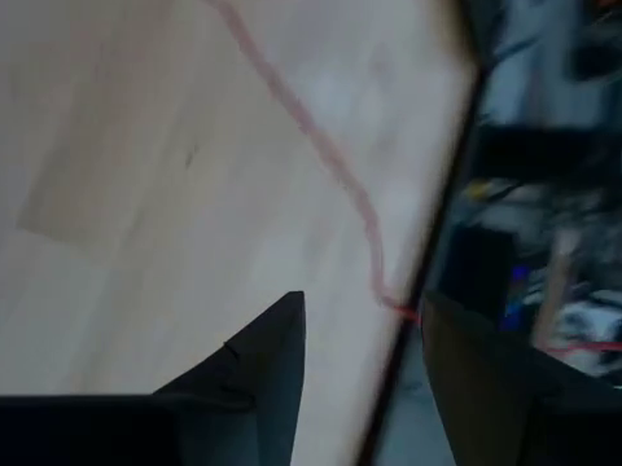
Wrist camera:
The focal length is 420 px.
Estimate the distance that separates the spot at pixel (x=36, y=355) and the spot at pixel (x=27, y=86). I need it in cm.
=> 10.8 cm.
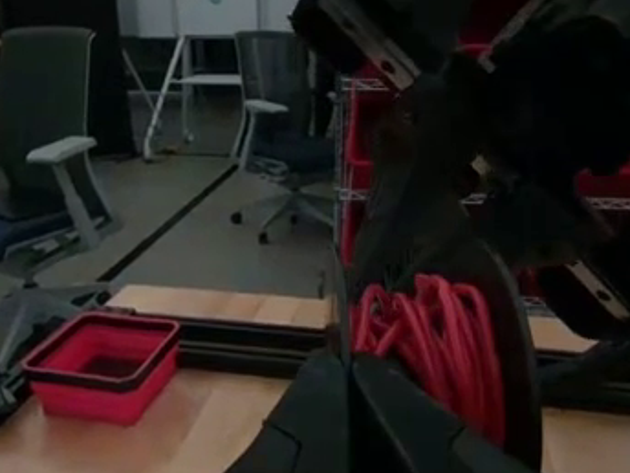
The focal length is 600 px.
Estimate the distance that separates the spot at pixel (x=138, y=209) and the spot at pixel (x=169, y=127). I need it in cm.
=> 163.9 cm.
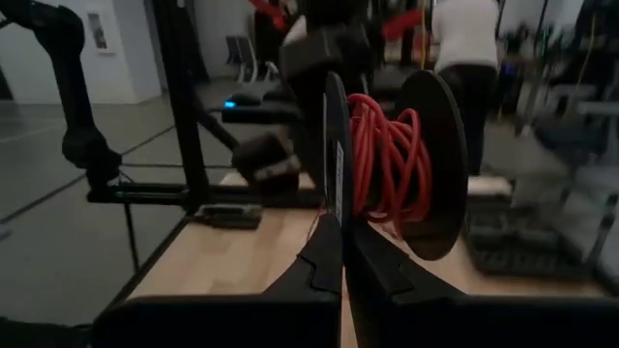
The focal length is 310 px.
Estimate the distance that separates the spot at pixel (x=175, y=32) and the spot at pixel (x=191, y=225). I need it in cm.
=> 37.4 cm.
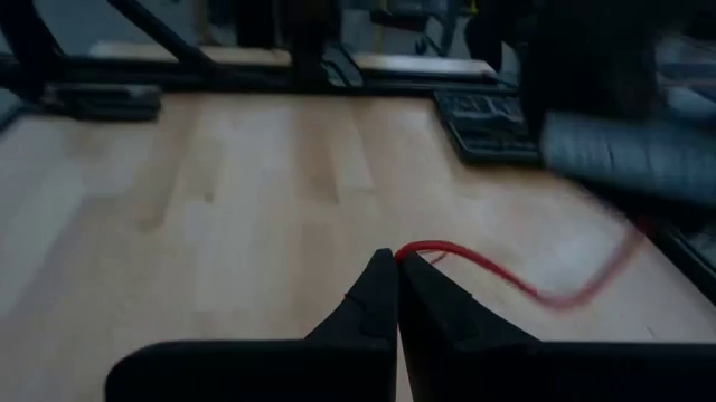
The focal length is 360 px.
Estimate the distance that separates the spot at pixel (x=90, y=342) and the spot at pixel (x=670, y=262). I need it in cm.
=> 54.0 cm.
